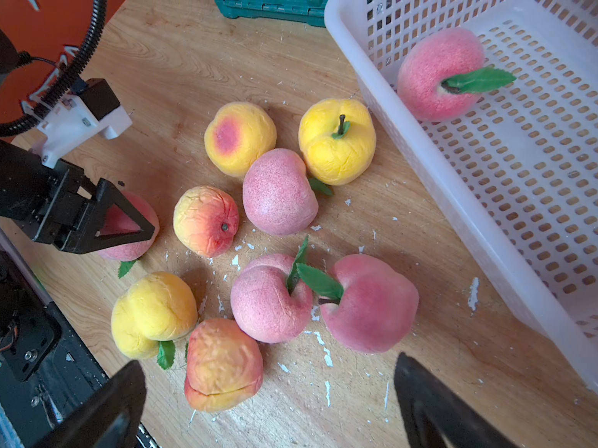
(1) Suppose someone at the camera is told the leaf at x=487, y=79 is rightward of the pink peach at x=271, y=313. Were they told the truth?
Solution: Yes.
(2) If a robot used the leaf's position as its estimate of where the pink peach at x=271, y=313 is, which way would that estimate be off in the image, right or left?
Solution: Right.
